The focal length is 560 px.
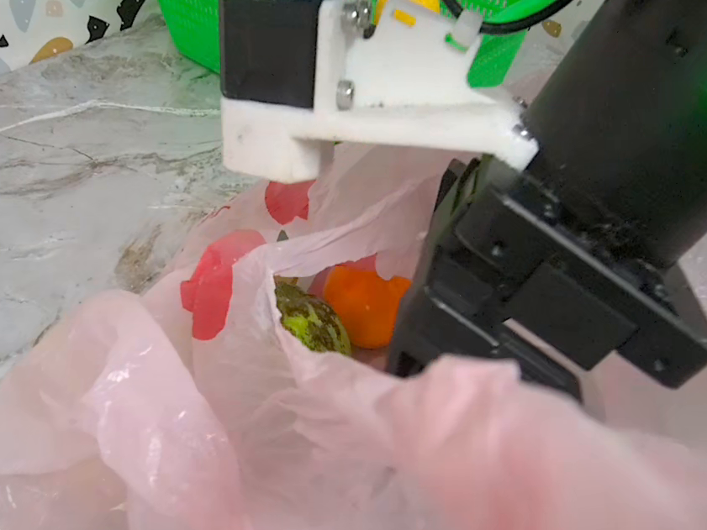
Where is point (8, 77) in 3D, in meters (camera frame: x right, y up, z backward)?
(-0.347, 0.173, -0.571)

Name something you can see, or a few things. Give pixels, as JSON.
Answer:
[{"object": "plastic bag", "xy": [163, 467]}, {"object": "orange fruit", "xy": [363, 301]}]

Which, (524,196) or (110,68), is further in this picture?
(110,68)

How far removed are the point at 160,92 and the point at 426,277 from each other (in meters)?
0.50

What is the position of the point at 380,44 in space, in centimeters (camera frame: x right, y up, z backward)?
(0.6, 5.3, -16.3)

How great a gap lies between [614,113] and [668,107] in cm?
1.1

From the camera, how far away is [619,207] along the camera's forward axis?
14.4 cm

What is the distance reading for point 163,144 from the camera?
50.2cm

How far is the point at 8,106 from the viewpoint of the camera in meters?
0.53

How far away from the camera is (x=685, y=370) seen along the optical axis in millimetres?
131

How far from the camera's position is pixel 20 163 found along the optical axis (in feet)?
1.54

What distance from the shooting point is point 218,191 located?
46.0 centimetres

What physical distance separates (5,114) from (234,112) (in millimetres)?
467

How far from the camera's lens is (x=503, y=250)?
5.17 inches

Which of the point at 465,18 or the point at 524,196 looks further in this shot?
the point at 465,18

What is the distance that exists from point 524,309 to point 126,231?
1.165ft

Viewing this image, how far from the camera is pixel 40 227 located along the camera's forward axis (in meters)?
0.42

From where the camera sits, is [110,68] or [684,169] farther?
[110,68]
